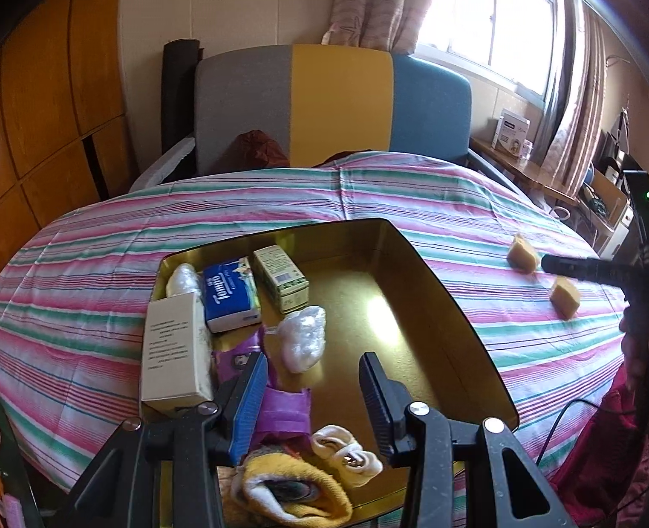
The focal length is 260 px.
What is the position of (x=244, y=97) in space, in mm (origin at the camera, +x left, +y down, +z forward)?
(287, -634, 812)

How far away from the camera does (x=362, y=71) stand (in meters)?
0.789

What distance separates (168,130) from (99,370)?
106.2cm

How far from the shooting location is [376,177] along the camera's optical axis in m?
0.514

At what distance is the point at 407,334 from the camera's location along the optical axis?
262 mm

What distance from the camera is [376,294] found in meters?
0.302

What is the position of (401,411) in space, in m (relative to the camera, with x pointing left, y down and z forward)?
(-0.025, 0.046, 0.072)

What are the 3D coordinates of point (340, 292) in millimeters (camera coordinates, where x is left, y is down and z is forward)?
(-18, 32, 301)

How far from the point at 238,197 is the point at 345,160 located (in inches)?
10.85

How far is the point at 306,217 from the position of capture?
40.4 centimetres

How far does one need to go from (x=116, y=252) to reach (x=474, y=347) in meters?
0.510

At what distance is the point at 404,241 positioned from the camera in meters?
0.290

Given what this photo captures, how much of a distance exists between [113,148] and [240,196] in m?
1.036

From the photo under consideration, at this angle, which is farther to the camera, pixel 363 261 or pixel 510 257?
pixel 510 257

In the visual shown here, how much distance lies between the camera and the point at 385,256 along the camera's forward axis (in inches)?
13.17

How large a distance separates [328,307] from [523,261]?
0.377m

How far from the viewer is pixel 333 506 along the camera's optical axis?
10.3 cm

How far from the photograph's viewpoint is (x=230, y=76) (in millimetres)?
766

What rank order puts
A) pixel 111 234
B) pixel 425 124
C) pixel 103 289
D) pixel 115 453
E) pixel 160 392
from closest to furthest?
pixel 115 453
pixel 160 392
pixel 103 289
pixel 111 234
pixel 425 124

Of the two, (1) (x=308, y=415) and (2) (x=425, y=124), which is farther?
(2) (x=425, y=124)

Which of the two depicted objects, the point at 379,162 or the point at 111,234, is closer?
the point at 111,234

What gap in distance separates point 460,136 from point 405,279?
0.977 m

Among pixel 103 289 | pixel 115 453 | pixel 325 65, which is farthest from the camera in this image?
pixel 325 65
